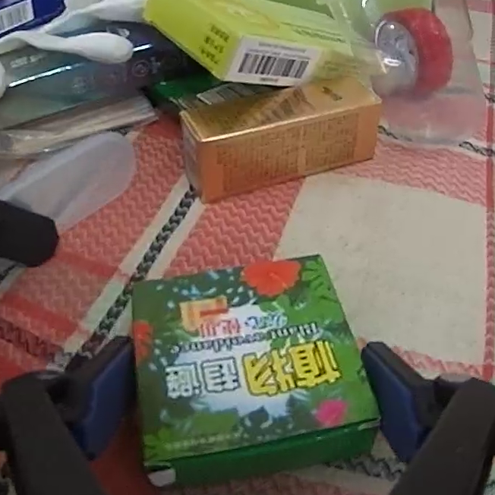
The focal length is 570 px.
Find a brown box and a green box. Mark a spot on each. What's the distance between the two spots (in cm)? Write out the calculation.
Brown box: pixel (247, 144), depth ≈ 21.9 cm
Green box: pixel (251, 380), depth ≈ 12.6 cm
Gap across the image ≈ 6.5 cm
Depth gap = 21.9 - 12.6 = 9.3 cm
Straight-line distance = √(gap across the image² + depth gap²) = √(6.5² + 9.3²) = 11.3 cm
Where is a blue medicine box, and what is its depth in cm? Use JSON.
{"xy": [36, 4], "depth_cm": 30.7}
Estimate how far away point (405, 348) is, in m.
0.17
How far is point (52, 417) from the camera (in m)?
0.08
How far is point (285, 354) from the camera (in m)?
0.13
